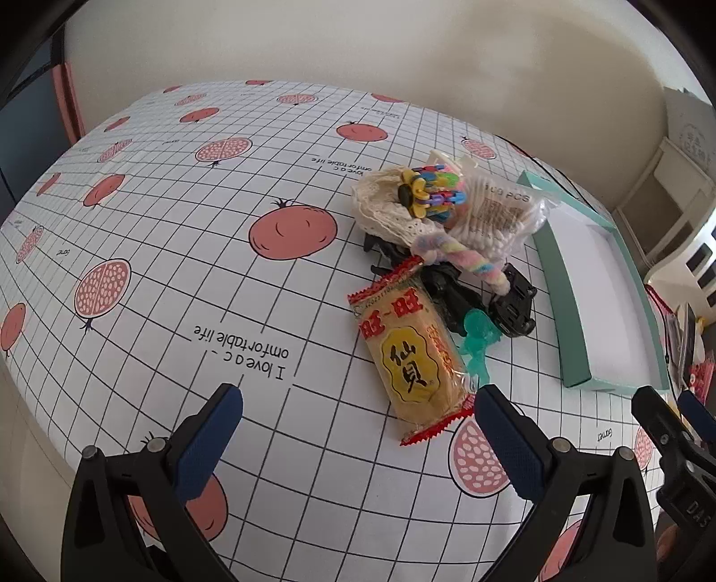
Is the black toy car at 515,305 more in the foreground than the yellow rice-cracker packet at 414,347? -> no
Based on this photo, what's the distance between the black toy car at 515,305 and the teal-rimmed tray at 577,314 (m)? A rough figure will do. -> 0.06 m
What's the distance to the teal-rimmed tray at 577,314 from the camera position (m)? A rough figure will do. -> 0.16 m
